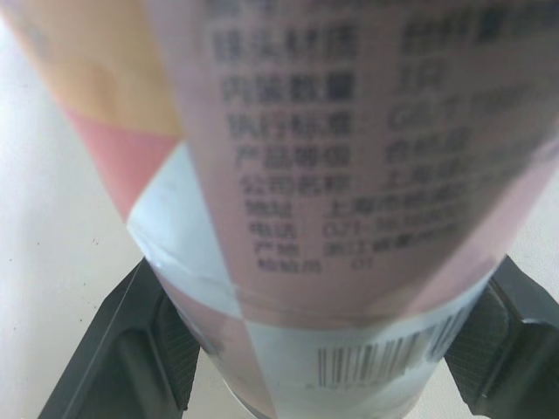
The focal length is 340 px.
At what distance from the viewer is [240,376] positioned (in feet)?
0.208

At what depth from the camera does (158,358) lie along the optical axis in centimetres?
6.3

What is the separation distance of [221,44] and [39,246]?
0.426 ft

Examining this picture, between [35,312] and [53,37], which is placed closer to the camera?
[53,37]

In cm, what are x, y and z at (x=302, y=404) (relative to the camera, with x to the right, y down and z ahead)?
(0.4, 3.6, 6.2)

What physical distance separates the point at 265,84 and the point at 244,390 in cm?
5.9

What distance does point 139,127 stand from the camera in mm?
45

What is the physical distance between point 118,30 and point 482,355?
77mm

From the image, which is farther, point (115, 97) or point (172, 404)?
point (172, 404)

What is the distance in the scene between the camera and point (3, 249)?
13.1cm

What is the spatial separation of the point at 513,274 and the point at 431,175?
0.035m

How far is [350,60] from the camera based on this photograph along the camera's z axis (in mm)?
37

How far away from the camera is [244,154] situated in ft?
0.140

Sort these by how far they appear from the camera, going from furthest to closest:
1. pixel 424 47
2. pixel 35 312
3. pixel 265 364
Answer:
pixel 35 312, pixel 265 364, pixel 424 47

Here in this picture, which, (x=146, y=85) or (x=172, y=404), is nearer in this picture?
(x=146, y=85)

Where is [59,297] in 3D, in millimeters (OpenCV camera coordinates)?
(-79, 32, 120)

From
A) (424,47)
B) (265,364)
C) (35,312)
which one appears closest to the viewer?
(424,47)

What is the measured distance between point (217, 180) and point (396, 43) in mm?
27

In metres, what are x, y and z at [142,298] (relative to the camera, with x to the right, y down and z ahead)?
(-0.026, 0.017, 0.064)

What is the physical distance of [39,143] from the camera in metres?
0.148

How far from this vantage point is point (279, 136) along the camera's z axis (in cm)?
4.1

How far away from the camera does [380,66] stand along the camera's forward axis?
3.7 centimetres

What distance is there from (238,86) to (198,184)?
0.57 inches
